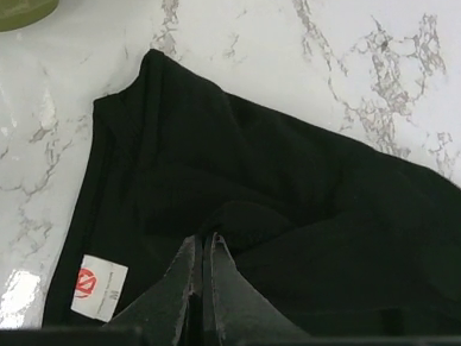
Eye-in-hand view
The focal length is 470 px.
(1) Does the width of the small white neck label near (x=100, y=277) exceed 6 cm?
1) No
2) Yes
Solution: 1
